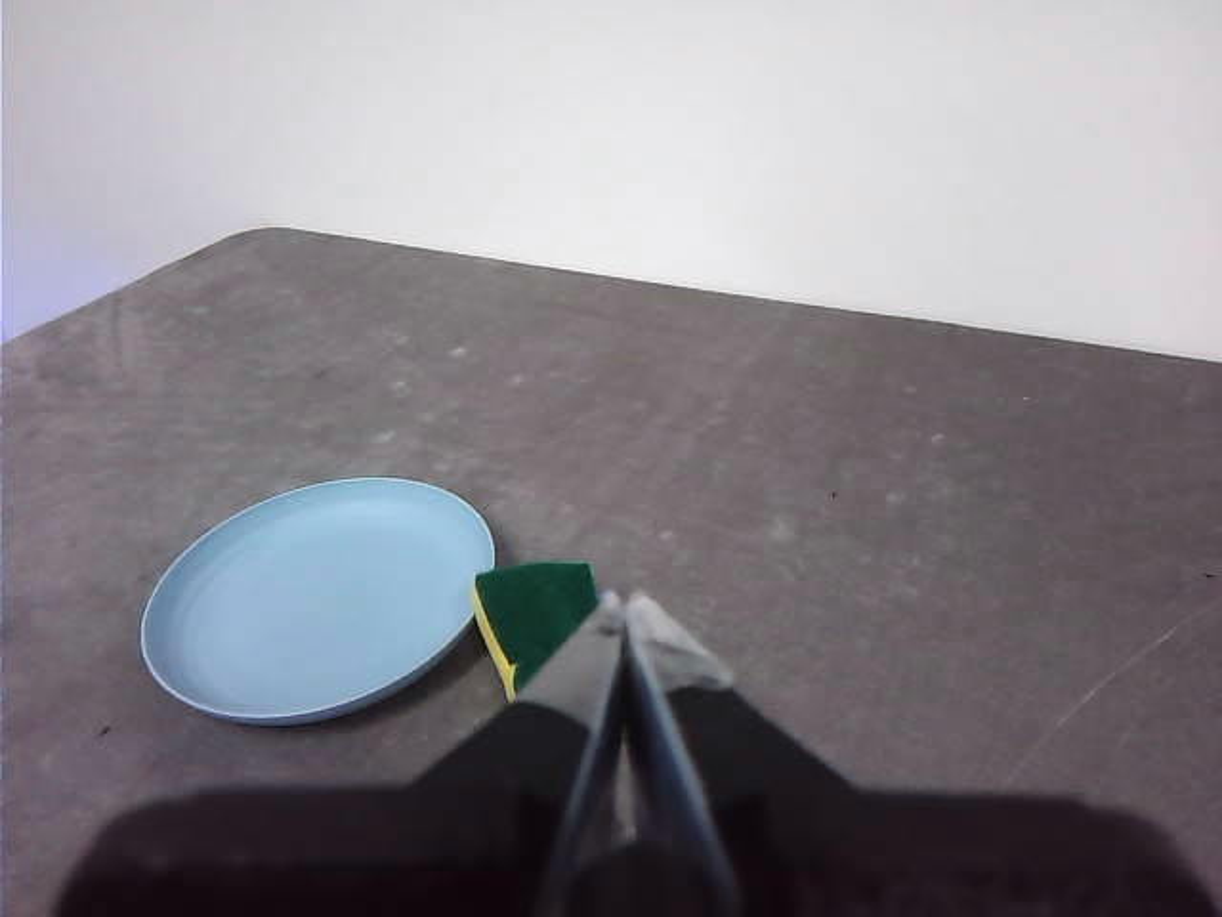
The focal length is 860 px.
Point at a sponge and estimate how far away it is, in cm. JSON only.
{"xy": [537, 612], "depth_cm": 45.0}
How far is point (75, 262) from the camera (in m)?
1.176
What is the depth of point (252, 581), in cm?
53.1
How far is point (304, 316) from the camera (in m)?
0.842
